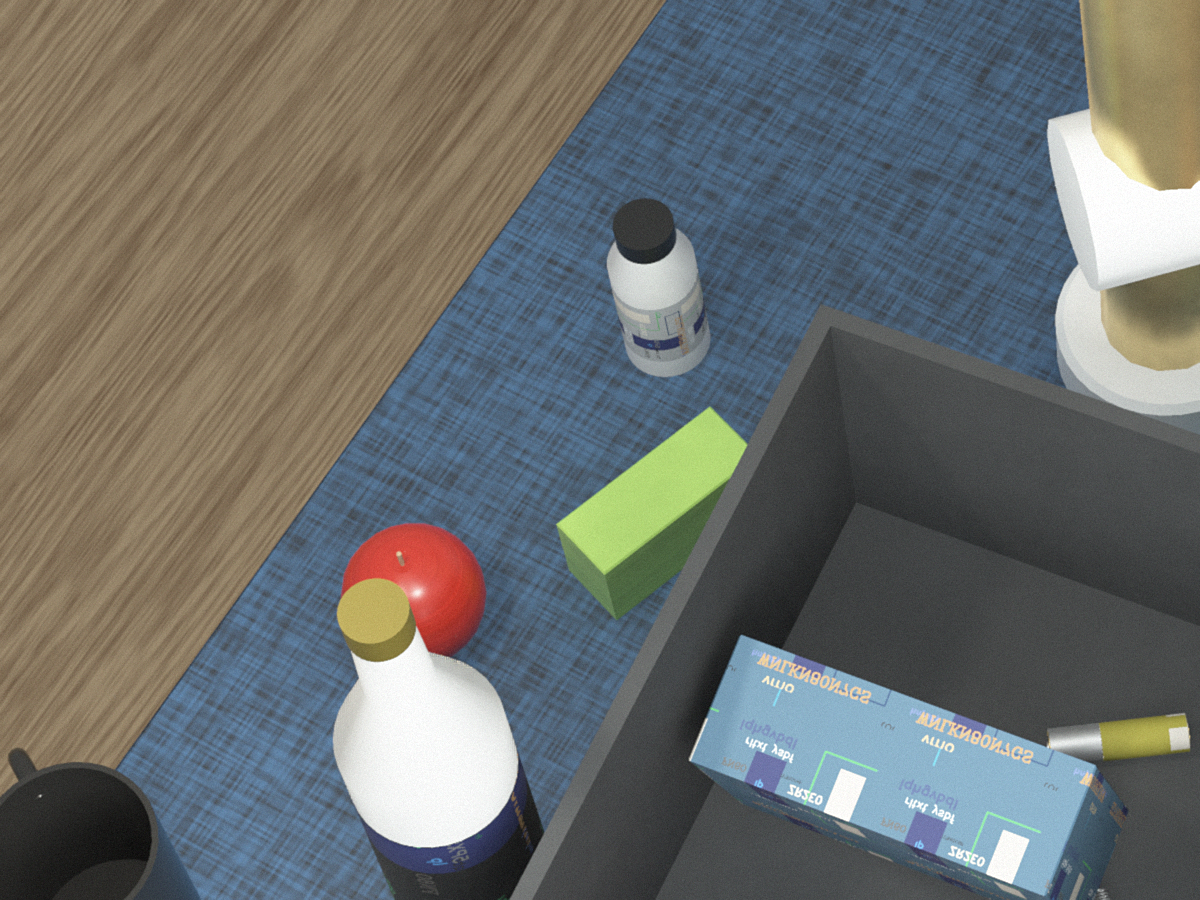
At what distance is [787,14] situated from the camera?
2130 mm

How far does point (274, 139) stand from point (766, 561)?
4.709ft

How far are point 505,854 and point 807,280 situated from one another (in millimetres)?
403

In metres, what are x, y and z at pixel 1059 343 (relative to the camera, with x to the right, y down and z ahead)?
(0.226, -0.052, 1.972)

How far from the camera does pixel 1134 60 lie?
1.76 m

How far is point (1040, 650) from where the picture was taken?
1.92 metres

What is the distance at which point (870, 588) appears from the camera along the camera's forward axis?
1.95m

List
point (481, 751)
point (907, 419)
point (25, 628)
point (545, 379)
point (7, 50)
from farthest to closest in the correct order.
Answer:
point (7, 50)
point (25, 628)
point (545, 379)
point (907, 419)
point (481, 751)

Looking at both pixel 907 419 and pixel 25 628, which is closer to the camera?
pixel 907 419

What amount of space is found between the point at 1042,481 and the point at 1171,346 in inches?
4.60

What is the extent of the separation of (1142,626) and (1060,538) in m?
0.06

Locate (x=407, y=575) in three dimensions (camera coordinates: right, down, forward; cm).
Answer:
(-9.2, 6.0, 191.5)

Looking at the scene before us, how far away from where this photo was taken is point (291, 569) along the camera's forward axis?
2.00 m

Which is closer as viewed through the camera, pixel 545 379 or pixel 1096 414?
pixel 1096 414

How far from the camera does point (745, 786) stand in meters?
1.81

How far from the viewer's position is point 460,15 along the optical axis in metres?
3.26

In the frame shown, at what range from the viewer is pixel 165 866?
182.7cm
